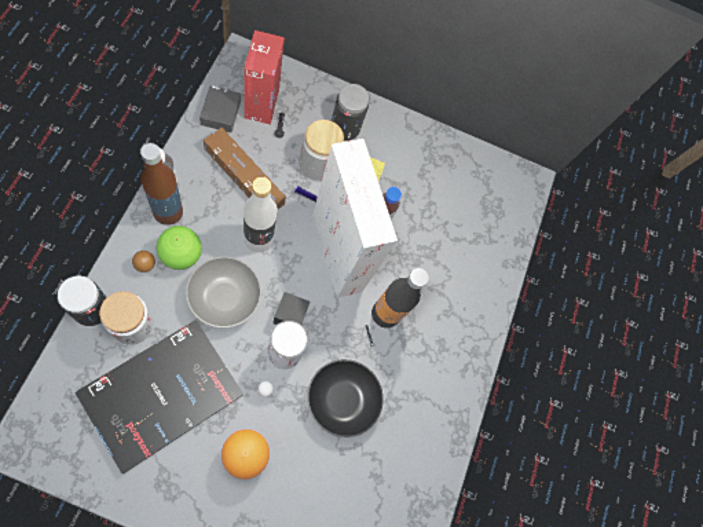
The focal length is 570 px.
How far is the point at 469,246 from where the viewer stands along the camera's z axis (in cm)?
123.0

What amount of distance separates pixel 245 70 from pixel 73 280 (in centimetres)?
50.0

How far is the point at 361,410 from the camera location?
1.065 meters

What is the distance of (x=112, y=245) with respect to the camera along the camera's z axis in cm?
109.2

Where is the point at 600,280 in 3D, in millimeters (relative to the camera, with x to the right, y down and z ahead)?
(978, 66, 2297)

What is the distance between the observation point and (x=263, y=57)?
1.102 metres

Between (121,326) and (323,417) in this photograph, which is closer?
(121,326)

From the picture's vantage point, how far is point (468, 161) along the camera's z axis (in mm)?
1303

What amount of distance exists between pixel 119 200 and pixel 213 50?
2.493 ft

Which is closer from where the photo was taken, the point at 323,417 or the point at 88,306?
the point at 88,306

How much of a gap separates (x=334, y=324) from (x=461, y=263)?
11.96 inches

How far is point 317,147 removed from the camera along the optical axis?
3.659ft

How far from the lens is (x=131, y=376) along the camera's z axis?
1002mm

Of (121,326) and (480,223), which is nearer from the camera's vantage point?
(121,326)

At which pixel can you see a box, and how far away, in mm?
(238,164), 1157 mm

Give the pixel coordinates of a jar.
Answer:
(318, 147)

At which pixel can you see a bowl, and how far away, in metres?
(223,292), 1.096 metres

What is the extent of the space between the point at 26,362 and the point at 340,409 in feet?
4.221

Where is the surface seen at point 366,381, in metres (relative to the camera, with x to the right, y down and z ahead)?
(0.029, 0.224, 1.075)

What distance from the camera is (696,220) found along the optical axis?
247.5 centimetres
